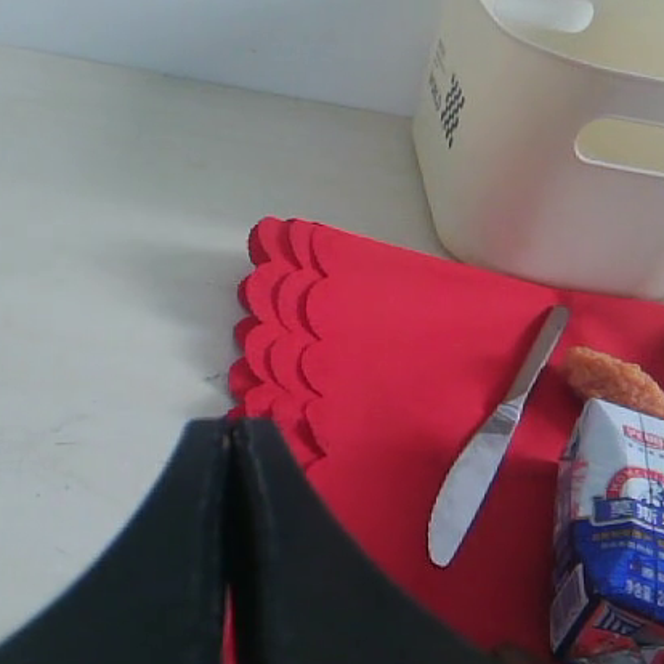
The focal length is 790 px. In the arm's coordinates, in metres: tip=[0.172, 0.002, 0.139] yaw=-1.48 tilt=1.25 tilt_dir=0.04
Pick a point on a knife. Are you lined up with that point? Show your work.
Knife: at (491, 445)
Where the gripper would land, going straight down: below the image
Gap right in the image ≈ 0.144 m
Gap up in the image ≈ 0.158 m
Image right, in the arm's axes = (cos(yaw), sin(yaw)) = (cos(-1.48), sin(-1.48)) = (0.091, -0.996)
Image up, in the arm's axes = (-sin(yaw), cos(yaw)) = (0.996, 0.091)
Move = gap right × image right + gap up × image up = 0.144 × (0.091, -0.996) + 0.158 × (0.996, 0.091) = (0.170, -0.129) m
Target = tip + move = (0.172, 0.002) + (0.170, -0.129) = (0.342, -0.127) m
Distance to move = √(0.170² + (-0.129)²) = 0.213 m
Lined up (within 0.02 m)? 0.213 ≥ 0.02, so no
